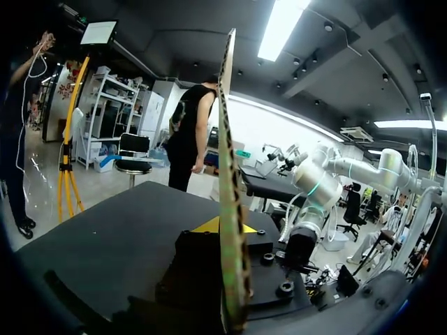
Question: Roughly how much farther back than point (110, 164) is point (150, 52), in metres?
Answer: 0.46 metres

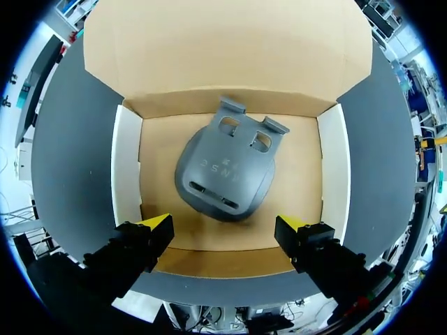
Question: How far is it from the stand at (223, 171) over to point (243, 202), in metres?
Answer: 0.03 metres

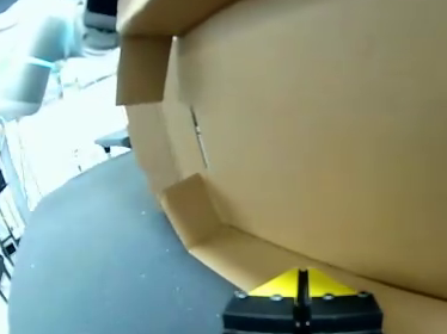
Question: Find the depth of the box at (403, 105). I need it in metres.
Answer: 0.06 metres

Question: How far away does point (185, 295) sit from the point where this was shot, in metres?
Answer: 0.13 metres

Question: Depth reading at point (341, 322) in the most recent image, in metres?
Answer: 0.06 metres

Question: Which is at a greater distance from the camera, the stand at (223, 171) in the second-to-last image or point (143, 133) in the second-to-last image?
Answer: Point (143, 133) in the second-to-last image

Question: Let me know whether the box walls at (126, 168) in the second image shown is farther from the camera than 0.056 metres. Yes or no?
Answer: Yes

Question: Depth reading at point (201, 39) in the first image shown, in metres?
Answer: 2.49 metres

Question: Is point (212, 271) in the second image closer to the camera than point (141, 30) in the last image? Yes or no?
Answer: Yes

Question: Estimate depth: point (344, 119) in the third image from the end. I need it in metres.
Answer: 4.09 metres

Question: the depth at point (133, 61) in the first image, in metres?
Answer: 2.66 metres

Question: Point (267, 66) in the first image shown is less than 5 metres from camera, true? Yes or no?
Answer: Yes

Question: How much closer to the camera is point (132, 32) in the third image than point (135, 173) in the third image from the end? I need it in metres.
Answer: 0.95 metres

